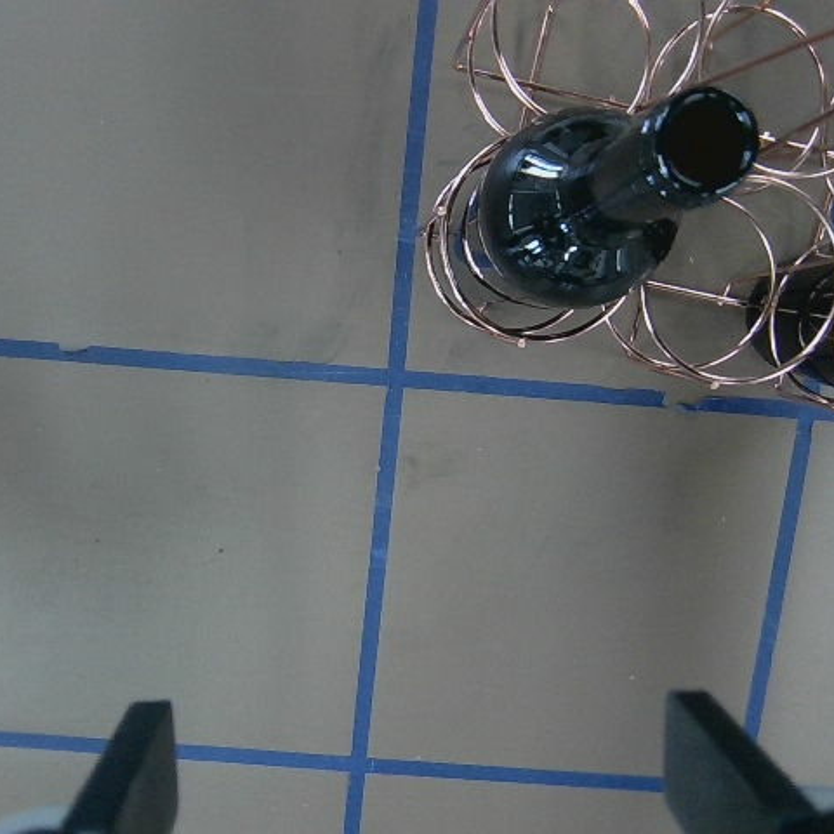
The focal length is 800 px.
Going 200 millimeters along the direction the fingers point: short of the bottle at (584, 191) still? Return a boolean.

false

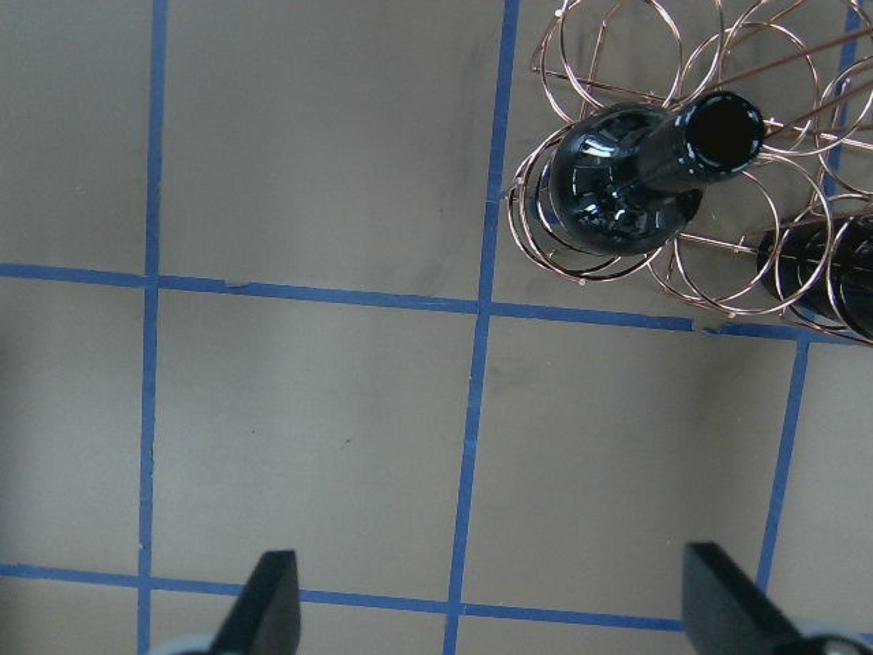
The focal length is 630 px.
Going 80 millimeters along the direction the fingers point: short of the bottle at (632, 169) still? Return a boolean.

true

